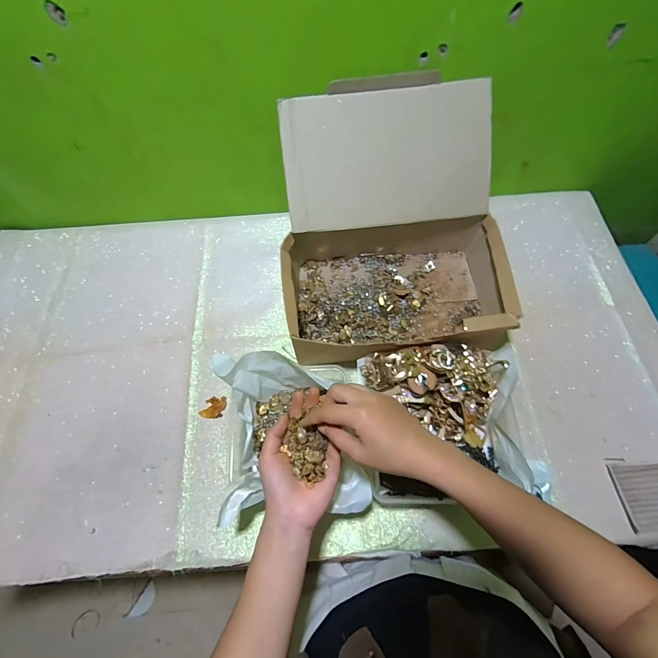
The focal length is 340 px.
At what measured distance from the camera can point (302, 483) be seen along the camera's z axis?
359 mm

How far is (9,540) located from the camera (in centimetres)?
46.6

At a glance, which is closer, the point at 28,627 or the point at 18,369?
the point at 18,369

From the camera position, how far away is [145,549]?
1.491 ft

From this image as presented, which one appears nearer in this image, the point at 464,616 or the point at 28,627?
the point at 464,616

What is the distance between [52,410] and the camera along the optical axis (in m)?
0.55

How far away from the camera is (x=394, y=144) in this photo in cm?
54.2

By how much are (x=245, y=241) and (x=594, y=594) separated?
66.5 cm

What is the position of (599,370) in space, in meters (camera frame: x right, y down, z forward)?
(0.420, 0.064, 0.535)

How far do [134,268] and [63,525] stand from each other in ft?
1.40

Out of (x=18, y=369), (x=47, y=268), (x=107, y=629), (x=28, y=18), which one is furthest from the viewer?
(x=107, y=629)

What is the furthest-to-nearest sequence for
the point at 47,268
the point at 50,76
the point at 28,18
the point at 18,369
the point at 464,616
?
the point at 47,268
the point at 18,369
the point at 50,76
the point at 28,18
the point at 464,616

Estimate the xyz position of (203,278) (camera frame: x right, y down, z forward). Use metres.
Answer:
(-0.235, -0.095, 0.644)

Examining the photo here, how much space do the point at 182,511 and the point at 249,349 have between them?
0.820 ft

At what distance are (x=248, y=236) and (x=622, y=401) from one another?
26.81 inches

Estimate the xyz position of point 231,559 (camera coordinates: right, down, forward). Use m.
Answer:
(-0.129, 0.303, 0.453)

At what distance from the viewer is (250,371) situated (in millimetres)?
476

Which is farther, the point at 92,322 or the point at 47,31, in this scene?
the point at 92,322

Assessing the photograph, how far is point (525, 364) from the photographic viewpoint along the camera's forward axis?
542 millimetres

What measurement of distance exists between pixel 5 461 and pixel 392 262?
690 millimetres

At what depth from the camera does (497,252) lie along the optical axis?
0.53m

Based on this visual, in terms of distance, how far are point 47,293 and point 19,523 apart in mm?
377

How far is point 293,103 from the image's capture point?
500mm
